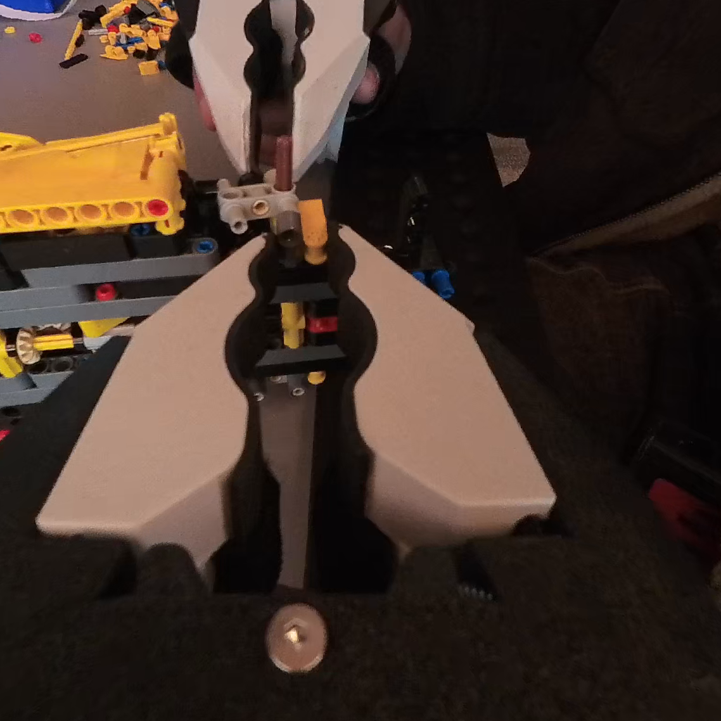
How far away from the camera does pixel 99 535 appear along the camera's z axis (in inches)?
2.51

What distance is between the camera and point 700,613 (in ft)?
0.212

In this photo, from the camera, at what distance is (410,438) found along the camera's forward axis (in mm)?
79

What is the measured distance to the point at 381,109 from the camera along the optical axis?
299 mm

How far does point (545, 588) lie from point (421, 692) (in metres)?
0.020

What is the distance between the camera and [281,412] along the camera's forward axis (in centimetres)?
22.1

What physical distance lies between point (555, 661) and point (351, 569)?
0.128 meters

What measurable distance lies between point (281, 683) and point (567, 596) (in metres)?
0.033

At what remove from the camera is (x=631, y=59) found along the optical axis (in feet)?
0.871

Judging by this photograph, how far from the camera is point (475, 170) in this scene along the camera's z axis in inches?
11.49

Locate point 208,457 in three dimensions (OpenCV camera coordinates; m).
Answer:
(-0.022, 0.013, 0.073)

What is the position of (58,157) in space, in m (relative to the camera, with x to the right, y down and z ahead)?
(-0.083, -0.056, 0.125)

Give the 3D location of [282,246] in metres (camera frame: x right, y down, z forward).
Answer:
(-0.022, -0.032, 0.135)

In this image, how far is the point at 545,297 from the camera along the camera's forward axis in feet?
1.105

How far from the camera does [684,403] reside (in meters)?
0.307
